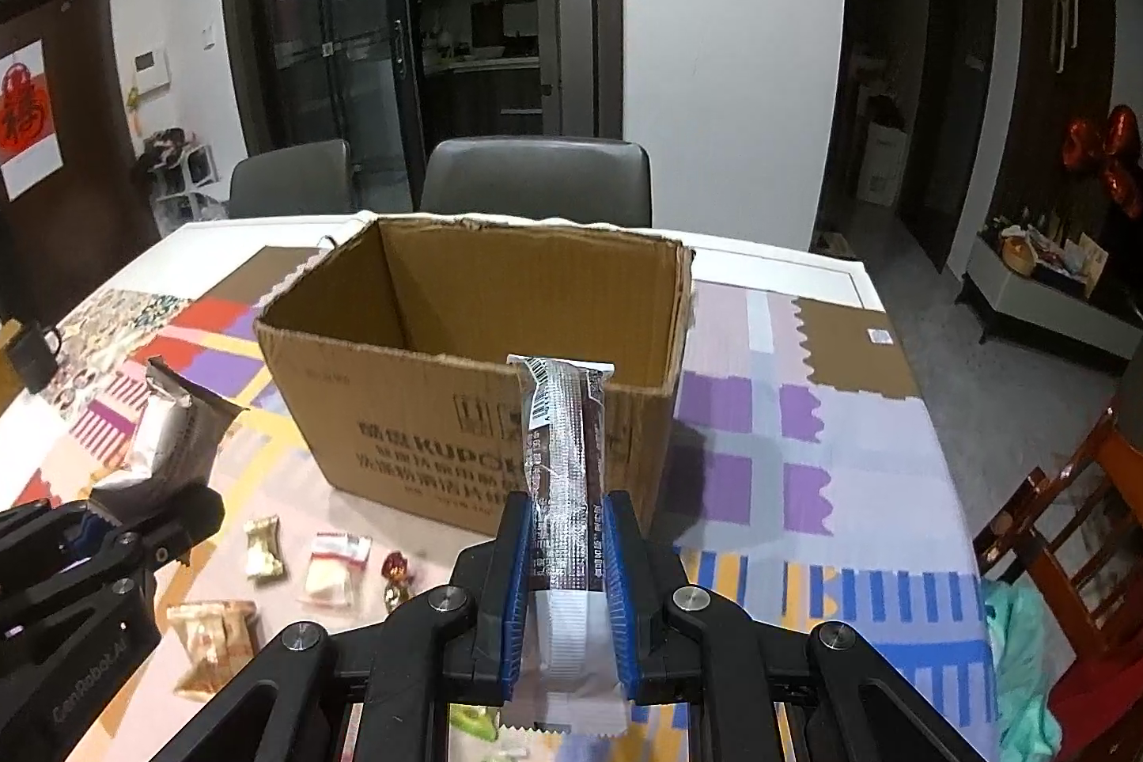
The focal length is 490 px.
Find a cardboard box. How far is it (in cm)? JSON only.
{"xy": [433, 316], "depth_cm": 38.1}
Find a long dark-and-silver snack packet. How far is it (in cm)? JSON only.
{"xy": [565, 688], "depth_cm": 8.4}
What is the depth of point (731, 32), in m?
0.989
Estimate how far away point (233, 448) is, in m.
0.362
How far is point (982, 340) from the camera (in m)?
1.603
